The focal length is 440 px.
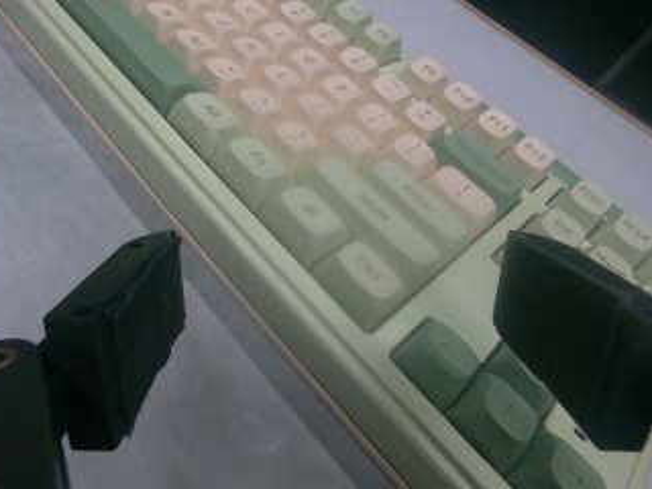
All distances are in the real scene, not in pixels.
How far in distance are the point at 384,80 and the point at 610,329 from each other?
0.14 m

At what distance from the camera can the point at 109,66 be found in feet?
0.48

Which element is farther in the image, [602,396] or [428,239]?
[428,239]

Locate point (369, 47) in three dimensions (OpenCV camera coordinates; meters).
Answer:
(0.019, -0.088, 0.199)

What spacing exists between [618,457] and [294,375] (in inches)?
3.09

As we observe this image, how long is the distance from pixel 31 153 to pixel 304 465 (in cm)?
12.7

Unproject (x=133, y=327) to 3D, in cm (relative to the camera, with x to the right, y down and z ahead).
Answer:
(-3.1, 1.3, 7.0)

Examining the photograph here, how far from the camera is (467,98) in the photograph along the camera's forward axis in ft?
0.62

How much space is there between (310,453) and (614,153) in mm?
307

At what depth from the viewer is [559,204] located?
17.4cm

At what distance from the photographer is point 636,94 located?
133.2 centimetres

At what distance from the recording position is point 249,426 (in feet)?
0.37

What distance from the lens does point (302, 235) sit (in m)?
0.12

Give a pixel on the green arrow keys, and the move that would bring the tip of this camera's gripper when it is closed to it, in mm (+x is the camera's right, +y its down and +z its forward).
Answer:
(485, 392), offset (35, 29, -3)

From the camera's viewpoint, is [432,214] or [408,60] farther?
[408,60]

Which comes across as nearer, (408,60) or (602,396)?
(602,396)

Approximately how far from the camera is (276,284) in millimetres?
119

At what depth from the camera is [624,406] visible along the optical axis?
7.2 centimetres
